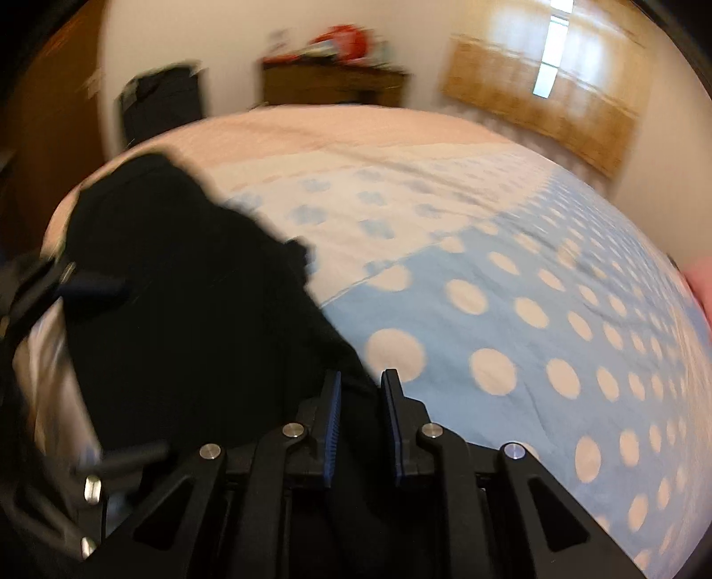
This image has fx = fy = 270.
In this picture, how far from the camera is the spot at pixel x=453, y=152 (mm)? 439
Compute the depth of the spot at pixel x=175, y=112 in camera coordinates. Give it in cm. 101.8
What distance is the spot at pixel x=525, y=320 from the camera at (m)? 0.168
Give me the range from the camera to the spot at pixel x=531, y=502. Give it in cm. 4.3
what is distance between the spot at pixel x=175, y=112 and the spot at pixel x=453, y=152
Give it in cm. 162.0
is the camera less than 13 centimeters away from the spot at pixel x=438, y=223 nope
